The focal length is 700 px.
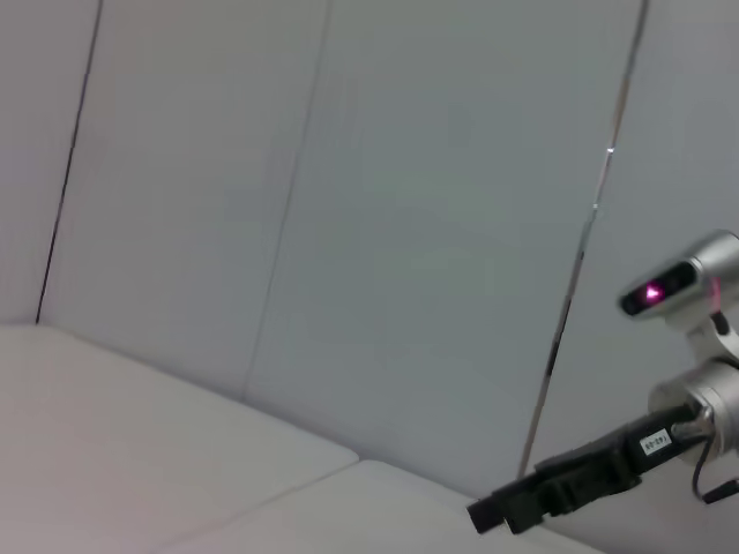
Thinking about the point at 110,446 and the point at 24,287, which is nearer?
the point at 110,446

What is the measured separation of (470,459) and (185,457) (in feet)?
1.028

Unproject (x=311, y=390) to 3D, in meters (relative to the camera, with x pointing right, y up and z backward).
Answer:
(-0.063, -0.138, -0.888)

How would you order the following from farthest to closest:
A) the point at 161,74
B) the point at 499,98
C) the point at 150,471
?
the point at 161,74
the point at 499,98
the point at 150,471

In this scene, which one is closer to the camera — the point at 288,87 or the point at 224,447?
the point at 224,447

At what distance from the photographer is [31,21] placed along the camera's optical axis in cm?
95.8

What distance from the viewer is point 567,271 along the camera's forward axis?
0.755m

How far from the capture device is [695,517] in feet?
2.290

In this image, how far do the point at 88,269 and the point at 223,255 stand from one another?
0.242 m

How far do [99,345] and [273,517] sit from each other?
1.741 ft

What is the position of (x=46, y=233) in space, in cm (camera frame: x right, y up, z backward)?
(-46.9, 7.2, -105.8)

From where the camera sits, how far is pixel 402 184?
33.09 inches

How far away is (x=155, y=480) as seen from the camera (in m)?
0.636

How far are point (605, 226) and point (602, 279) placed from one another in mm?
56

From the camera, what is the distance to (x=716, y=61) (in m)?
0.698

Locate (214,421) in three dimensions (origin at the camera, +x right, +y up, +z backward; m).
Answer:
(-0.173, -0.165, -0.828)

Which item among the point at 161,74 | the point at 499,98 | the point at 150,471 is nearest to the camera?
the point at 150,471

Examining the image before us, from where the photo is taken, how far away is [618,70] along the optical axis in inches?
29.05

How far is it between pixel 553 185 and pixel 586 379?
0.210 metres

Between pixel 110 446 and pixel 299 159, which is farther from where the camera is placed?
pixel 299 159

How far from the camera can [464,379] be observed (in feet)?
2.630

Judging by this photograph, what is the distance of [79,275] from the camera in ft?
3.476

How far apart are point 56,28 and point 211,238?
372 millimetres
